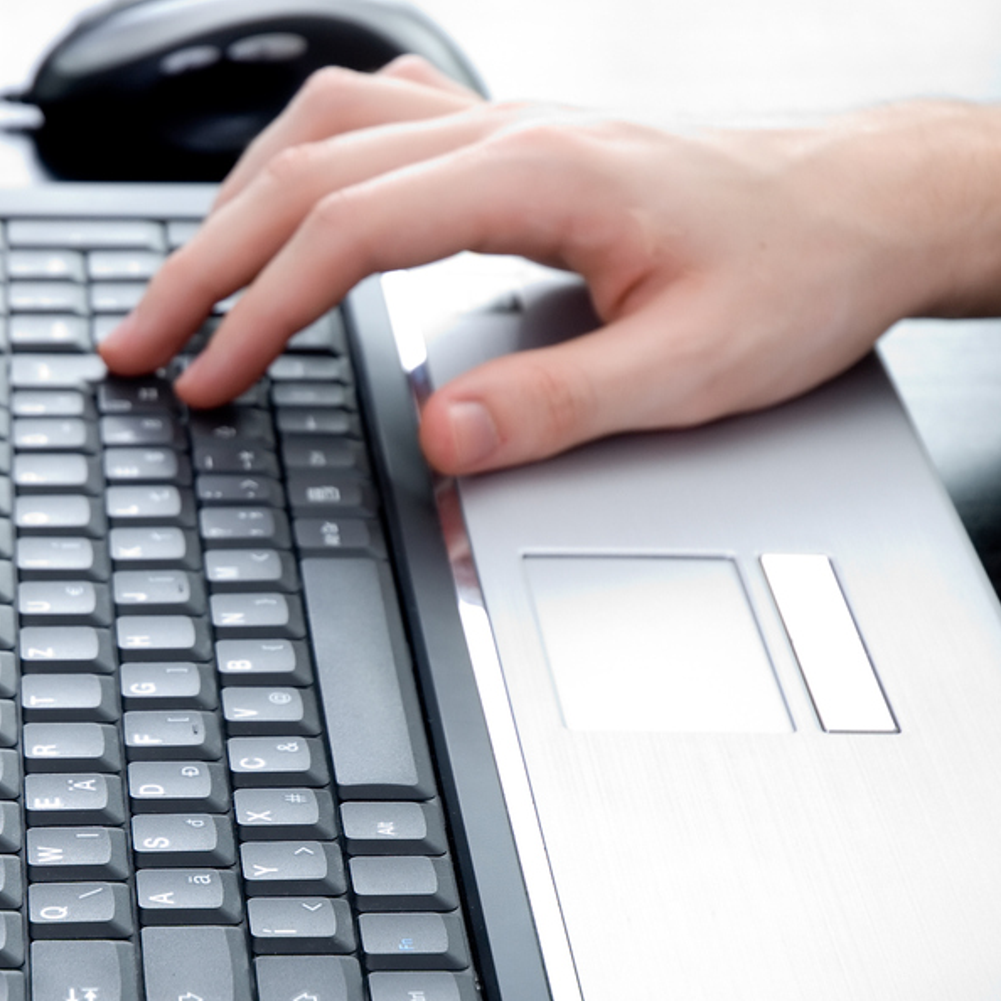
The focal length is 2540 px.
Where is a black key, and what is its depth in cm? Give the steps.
Pixel: (361, 678)
Endpoints: (336, 558), (386, 797)
Size in pixels = √((386 − 336)² + (797 − 558)²) = 244 px
Real size ≈ 6.0 cm
Depth = focal length × real size / size in pixels = 2540 × 6.0 / 244 = 62.5 cm
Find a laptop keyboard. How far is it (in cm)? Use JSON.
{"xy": [122, 674], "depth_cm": 62.1}
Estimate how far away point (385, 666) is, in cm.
62.8
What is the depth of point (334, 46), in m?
0.827
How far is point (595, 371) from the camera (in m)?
0.675
